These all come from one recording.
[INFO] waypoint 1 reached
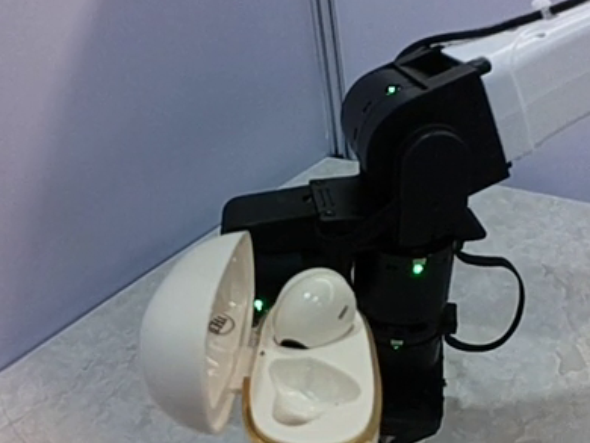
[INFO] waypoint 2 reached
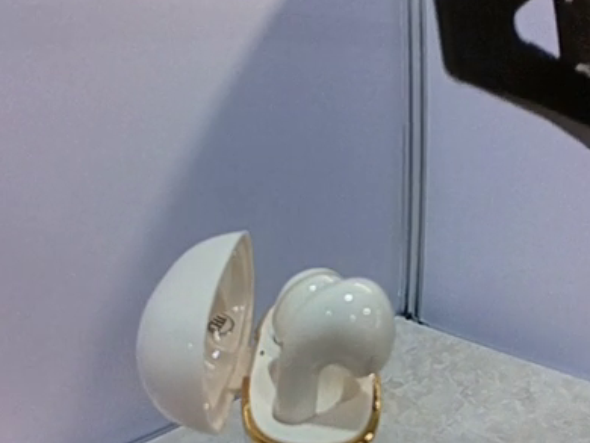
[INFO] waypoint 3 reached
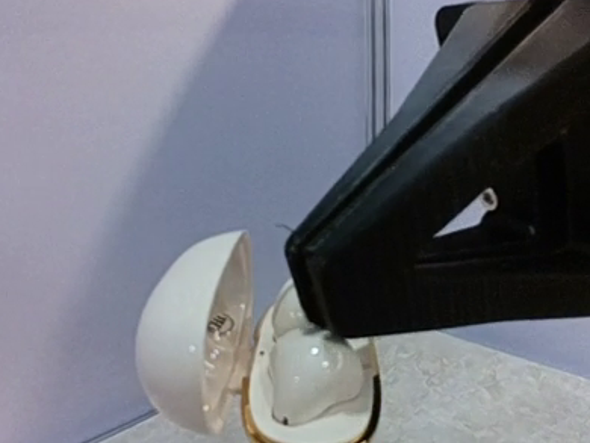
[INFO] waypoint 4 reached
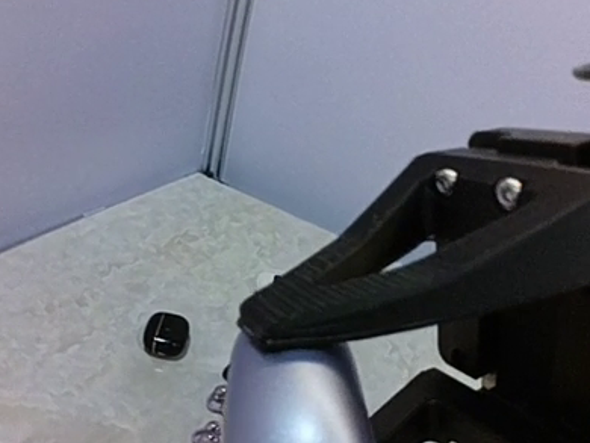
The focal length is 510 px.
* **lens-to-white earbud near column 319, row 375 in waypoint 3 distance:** 7.6 centimetres
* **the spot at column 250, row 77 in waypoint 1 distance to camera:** 77.1 centimetres
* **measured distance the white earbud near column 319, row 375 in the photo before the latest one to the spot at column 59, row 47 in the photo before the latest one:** 51.7 centimetres
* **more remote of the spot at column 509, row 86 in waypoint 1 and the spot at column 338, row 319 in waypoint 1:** the spot at column 509, row 86 in waypoint 1
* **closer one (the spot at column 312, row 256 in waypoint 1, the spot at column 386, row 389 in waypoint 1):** the spot at column 312, row 256 in waypoint 1
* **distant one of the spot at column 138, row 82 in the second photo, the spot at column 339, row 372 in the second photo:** the spot at column 138, row 82 in the second photo
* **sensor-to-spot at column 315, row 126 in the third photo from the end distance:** 72.5 centimetres
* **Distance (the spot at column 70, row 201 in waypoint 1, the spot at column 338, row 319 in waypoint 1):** 55.7 centimetres
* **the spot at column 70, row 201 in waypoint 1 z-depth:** 57.5 centimetres
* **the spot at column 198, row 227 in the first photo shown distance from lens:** 74.5 centimetres
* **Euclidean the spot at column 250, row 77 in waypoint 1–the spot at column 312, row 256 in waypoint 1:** 57.0 centimetres
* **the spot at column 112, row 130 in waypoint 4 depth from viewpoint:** 69.9 centimetres
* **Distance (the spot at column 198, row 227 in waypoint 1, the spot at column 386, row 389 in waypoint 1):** 49.2 centimetres
